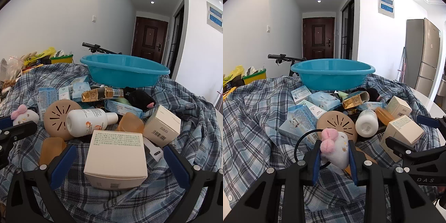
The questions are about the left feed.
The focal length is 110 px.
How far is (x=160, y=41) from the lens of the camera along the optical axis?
2982mm

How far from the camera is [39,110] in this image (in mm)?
179

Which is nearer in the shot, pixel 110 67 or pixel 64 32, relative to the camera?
pixel 110 67

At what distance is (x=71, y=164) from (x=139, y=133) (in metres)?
0.082

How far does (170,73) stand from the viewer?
213.6 cm

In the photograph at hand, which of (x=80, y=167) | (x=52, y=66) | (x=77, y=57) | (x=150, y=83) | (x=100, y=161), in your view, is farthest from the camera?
(x=77, y=57)

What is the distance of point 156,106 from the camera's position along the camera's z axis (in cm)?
23.4

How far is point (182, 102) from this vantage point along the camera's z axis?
0.780 ft

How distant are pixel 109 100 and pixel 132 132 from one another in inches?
3.38

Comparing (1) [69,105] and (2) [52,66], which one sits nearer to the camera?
(1) [69,105]

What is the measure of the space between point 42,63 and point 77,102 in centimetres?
61.0

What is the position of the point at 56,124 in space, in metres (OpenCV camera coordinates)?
(-0.097, 0.022, 0.169)

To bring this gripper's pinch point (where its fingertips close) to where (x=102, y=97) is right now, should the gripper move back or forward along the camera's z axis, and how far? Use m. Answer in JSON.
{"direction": "forward", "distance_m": 0.049}

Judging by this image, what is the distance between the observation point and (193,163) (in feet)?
0.444

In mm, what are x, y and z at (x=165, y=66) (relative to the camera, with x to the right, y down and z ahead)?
(219, -186, 366)

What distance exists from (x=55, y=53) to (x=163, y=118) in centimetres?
72.1

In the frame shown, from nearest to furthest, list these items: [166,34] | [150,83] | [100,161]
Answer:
[100,161] < [150,83] < [166,34]

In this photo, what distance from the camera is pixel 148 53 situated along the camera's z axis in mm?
3443

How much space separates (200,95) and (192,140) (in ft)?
5.757

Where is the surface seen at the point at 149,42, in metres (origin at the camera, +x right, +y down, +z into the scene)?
(1.362, -2.616, 3.189)

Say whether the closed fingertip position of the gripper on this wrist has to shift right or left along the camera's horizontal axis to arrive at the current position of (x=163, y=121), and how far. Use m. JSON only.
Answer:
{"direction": "right", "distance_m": 0.068}

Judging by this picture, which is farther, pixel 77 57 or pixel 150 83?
pixel 77 57

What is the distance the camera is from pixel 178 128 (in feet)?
0.480

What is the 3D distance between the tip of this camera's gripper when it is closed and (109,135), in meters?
0.023

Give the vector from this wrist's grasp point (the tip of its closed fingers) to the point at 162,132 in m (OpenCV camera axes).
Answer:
(0.071, -0.008, 0.024)

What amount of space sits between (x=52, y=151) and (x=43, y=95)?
12.4 centimetres

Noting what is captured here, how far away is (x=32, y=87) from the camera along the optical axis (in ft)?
1.128
